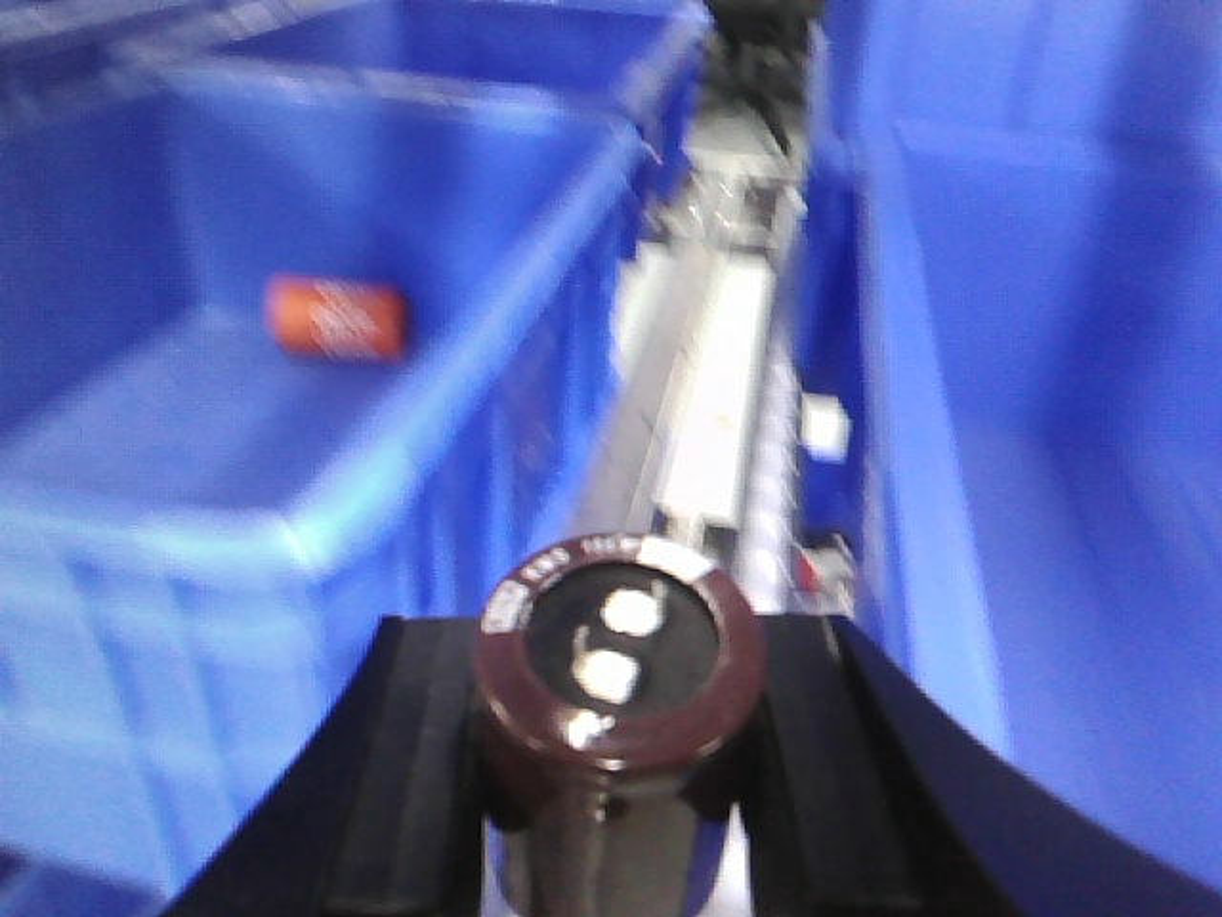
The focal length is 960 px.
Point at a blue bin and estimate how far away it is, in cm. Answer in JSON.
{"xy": [222, 501], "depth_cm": 51.0}
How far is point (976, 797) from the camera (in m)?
0.085
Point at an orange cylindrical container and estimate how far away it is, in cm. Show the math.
Position in the image: (319, 316)
Edges: (267, 312), (406, 326)
Apparent span = √((406 − 267)² + (326 − 312)²) = 140 px
Actual span ≈ 8.9 cm
Depth = focal length × actual span ÷ apparent span = 960 × 8.9 ÷ 140 = 61.0 cm
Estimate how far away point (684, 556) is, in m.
0.105
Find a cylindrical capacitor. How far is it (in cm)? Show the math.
Position in the image: (621, 648)
Edges: (480, 725), (745, 725)
Apparent span = 745 − 480 = 265 px
Actual span ≈ 2.5 cm
Depth = focal length × actual span ÷ apparent span = 960 × 2.5 ÷ 265 = 9.1 cm
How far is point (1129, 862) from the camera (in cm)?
7.8
